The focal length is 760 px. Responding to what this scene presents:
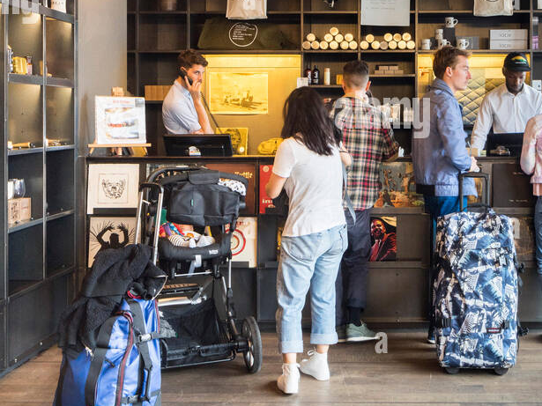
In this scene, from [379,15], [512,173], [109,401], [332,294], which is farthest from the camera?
[379,15]

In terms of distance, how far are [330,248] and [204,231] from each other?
0.84 m

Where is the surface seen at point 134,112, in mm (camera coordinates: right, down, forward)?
(-918, -625, 5324)

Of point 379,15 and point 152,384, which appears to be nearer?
point 152,384

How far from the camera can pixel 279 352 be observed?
4.64m

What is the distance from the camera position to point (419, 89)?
752 cm

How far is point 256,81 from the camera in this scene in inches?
313

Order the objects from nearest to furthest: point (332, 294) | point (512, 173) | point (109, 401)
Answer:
point (109, 401), point (332, 294), point (512, 173)

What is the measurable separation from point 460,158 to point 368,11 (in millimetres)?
3257

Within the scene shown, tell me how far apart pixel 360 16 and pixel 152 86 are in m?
2.29

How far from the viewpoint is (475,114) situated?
24.2 ft

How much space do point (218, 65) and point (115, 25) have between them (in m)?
2.23

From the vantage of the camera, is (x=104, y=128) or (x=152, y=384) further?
(x=104, y=128)

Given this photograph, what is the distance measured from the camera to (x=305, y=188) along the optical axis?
380 cm

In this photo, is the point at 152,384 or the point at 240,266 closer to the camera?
the point at 152,384

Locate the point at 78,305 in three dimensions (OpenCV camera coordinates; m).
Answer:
(-0.79, 0.42, 3.34)

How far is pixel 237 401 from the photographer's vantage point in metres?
3.84

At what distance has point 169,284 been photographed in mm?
4538

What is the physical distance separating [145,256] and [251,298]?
5.73ft

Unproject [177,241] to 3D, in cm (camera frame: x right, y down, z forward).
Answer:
(-47, 19, 402)

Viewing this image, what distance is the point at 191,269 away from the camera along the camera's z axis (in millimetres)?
4105

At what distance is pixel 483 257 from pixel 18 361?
8.76ft

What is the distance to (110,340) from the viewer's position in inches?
130
